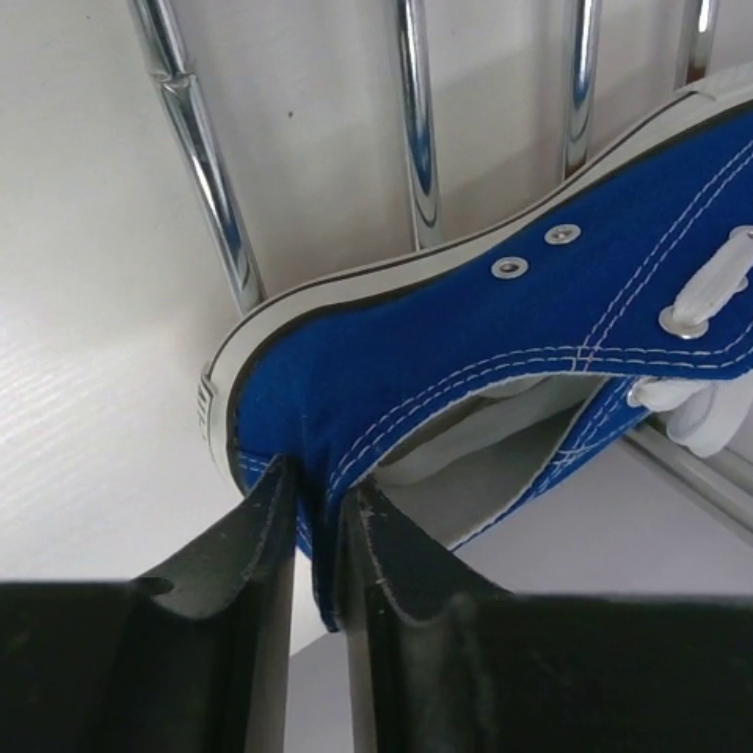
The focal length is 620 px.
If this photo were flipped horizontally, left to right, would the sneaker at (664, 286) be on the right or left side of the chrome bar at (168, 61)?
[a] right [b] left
b

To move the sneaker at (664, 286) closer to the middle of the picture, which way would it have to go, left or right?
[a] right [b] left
b

